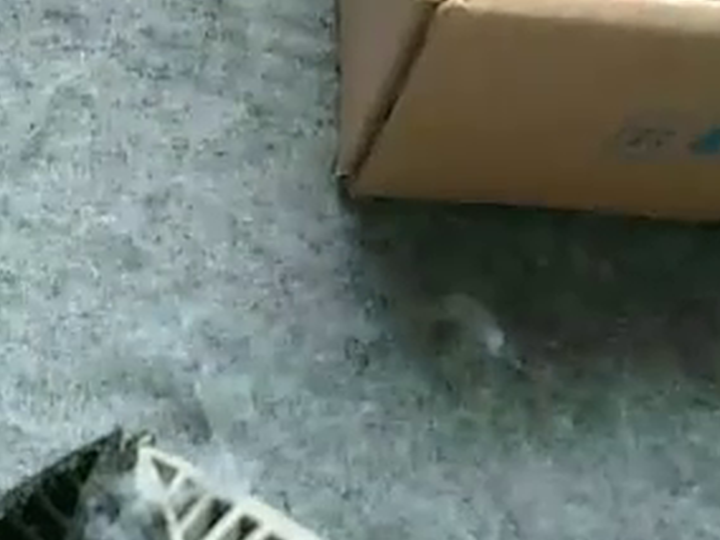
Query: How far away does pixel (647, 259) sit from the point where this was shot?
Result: ~19.1 cm
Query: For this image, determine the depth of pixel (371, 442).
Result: ~17.1 cm
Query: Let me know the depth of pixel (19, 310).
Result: ~16.8 cm
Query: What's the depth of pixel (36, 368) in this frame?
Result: ~16.5 cm
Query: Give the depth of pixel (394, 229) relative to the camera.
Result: ~18.5 cm
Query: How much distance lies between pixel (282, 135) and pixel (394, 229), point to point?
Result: ~2.4 cm
